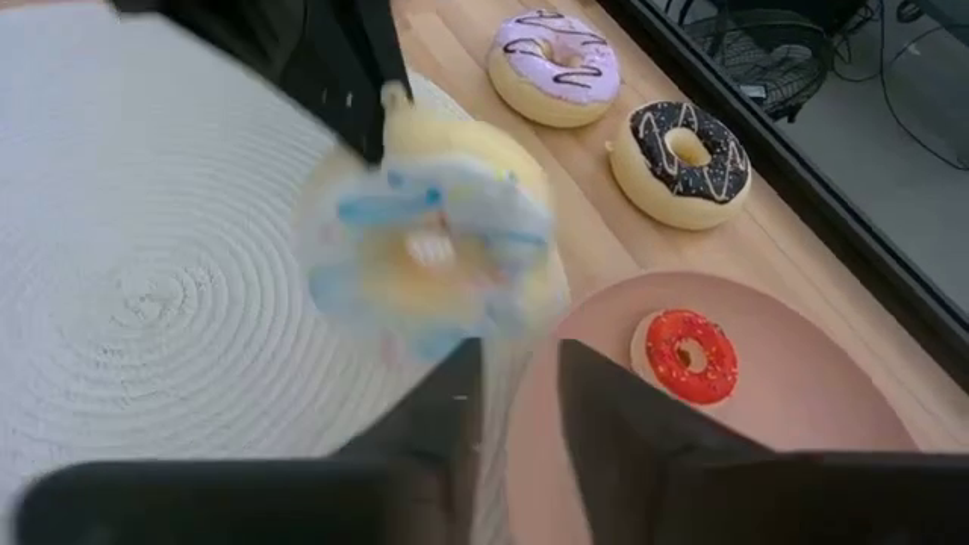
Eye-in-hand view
How much higher or lower than the tool line is the purple donut @ (x=577, y=76), as seen by the wrist camera, in millimeters?
65 mm up
Looking through the gripper camera, what's the vertical distance between the gripper's aim line and the chocolate donut @ (x=715, y=180), in millimeters?
11 mm up
For the tool to point directly at the salmon-pink plate @ (x=806, y=403), does it move up or down in the camera picture?
Down
State the distance between the gripper fingertips and the red donut @ (x=682, y=342). Measure in millimeters.
141 mm
With respect to the gripper, is the purple donut @ (x=577, y=76) located on the left or on the right?
Right
sideways offset the chocolate donut @ (x=715, y=180) vs gripper
Measure in millimeters.
115 mm to the right
By how much should the gripper move forward to bring its tips level with the salmon-pink plate @ (x=806, y=403), in millimeters?
112 mm
